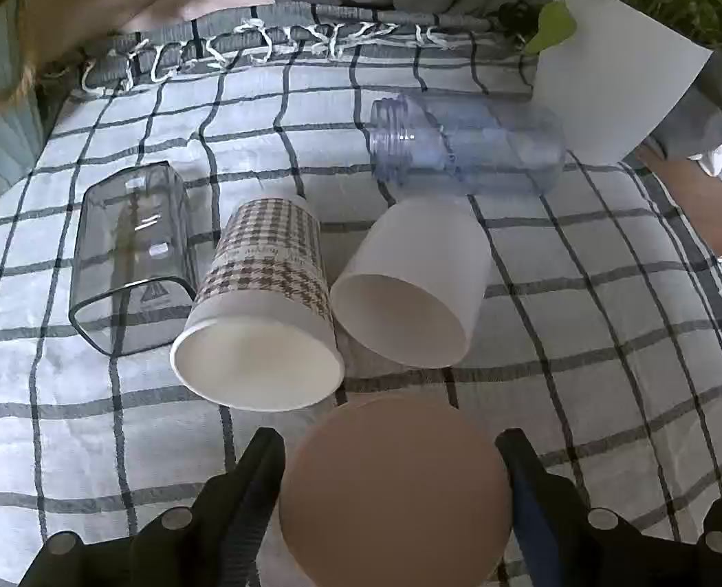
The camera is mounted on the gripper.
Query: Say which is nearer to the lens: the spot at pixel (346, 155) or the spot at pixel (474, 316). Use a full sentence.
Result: Comparing the spot at pixel (346, 155) and the spot at pixel (474, 316), the smaller distance from the camera belongs to the spot at pixel (474, 316).
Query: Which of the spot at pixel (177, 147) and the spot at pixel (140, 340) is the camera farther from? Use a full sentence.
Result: From the camera's viewpoint, the farther of the spot at pixel (177, 147) and the spot at pixel (140, 340) is the spot at pixel (177, 147).
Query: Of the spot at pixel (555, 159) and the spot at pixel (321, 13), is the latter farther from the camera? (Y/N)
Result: Y
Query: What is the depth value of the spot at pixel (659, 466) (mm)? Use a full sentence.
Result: The photo places the spot at pixel (659, 466) at a depth of 188 millimetres.
